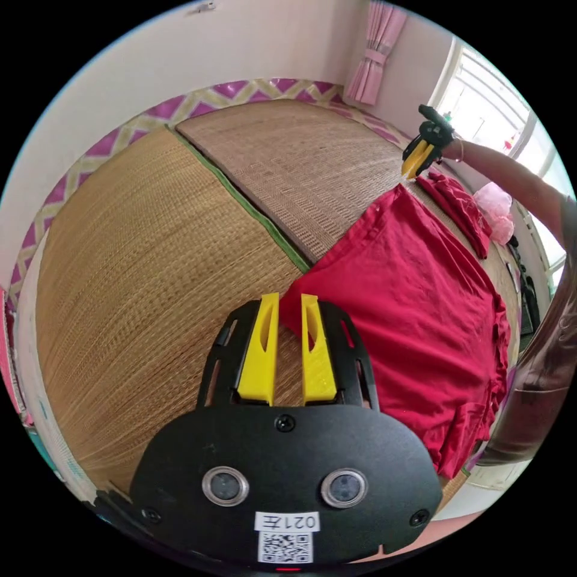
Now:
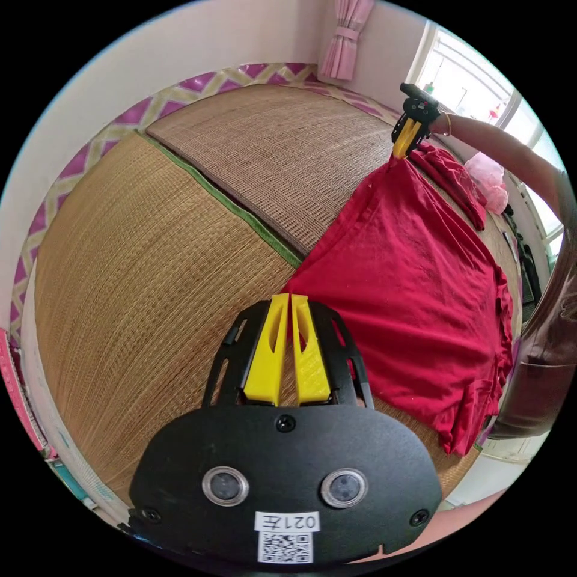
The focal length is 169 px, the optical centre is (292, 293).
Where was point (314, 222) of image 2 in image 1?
[325, 235]
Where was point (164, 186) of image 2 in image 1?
[190, 183]
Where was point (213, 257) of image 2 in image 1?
[229, 253]
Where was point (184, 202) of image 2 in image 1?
[207, 200]
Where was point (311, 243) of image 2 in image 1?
[320, 253]
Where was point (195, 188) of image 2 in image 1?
[219, 189]
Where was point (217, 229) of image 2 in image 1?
[236, 229]
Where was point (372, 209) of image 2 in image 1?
[379, 229]
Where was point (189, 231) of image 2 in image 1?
[209, 226]
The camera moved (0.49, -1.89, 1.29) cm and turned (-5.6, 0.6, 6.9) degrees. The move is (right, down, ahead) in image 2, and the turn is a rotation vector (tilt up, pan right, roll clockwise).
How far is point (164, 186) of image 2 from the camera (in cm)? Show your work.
Same point in image 1: (190, 183)
Lens distortion: too large to triangulate
Estimated depth ≈ 23.2 cm
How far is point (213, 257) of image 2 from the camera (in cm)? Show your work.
Same point in image 1: (229, 253)
Lens distortion: too large to triangulate
Estimated depth ≈ 20.1 cm
